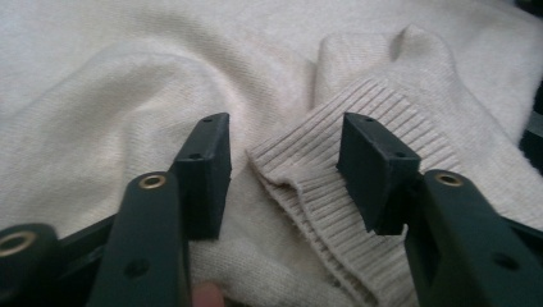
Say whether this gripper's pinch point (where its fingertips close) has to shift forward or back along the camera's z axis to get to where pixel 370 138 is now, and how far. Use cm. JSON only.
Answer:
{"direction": "back", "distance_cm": 2.2}

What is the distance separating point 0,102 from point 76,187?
0.065 meters

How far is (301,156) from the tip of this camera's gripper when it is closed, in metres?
0.009

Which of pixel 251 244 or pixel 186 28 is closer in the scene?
pixel 251 244

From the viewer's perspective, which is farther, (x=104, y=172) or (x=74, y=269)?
(x=104, y=172)

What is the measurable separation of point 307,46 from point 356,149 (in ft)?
0.335

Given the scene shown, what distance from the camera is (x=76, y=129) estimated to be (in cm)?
10.5

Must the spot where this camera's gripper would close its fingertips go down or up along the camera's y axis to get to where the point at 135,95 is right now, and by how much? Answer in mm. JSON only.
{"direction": "up", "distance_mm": 19}

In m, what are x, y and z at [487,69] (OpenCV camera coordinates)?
(0.143, -0.056, 0.183)

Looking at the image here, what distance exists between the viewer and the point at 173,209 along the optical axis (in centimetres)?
6.4

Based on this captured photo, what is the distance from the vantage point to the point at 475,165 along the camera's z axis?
11.0 centimetres

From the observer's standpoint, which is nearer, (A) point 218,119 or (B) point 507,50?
(A) point 218,119

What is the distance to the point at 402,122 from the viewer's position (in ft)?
0.374

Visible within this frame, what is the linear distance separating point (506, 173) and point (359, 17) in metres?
0.141

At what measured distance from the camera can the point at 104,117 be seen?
109 millimetres

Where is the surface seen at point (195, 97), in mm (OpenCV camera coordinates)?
(-33, -24, 120)

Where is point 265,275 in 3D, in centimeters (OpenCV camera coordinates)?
(-0.2, 3.8, 8.6)

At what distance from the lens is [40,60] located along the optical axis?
13.7 cm

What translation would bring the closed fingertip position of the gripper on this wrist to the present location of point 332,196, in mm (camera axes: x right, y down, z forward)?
(17, 20, -6)

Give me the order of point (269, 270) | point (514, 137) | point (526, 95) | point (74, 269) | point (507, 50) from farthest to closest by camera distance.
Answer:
point (507, 50) > point (526, 95) > point (514, 137) > point (269, 270) > point (74, 269)

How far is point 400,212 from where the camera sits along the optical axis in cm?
8.0

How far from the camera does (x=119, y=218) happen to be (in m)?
0.062

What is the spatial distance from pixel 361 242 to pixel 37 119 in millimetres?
134

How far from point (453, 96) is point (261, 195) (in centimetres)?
9.6

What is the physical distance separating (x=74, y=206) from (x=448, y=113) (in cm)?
14.9

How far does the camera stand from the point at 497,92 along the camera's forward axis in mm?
170

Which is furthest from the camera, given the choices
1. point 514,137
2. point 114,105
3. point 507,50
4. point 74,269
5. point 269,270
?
point 507,50
